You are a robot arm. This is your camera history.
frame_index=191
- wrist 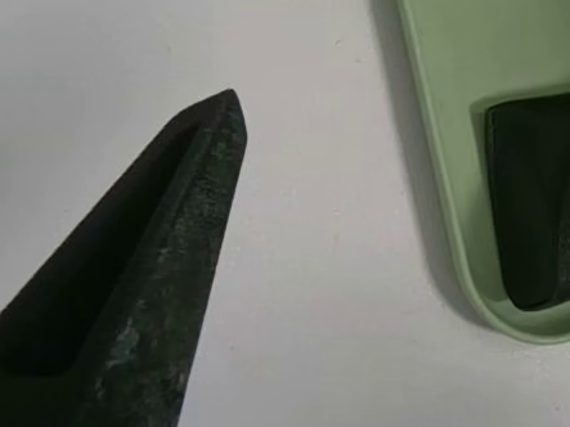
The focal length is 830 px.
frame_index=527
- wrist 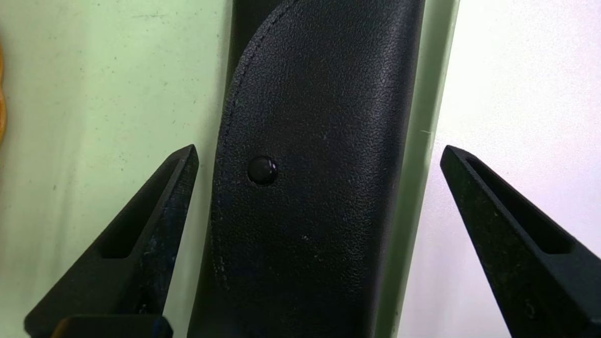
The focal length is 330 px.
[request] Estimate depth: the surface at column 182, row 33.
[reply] 132 millimeters
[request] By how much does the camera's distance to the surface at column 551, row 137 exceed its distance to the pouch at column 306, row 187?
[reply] 50 millimeters
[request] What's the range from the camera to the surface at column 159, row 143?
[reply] 134 millimeters
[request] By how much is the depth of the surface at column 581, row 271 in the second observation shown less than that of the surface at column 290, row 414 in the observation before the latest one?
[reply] 214 millimeters
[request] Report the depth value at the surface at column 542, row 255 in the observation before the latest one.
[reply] 264 millimeters
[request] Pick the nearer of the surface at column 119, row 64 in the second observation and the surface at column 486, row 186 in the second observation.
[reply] the surface at column 486, row 186 in the second observation
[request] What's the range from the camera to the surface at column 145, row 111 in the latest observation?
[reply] 133 millimeters
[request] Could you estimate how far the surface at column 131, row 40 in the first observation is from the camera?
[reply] 278 millimeters
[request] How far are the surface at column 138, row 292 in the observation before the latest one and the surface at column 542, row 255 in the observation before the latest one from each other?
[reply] 200 millimeters
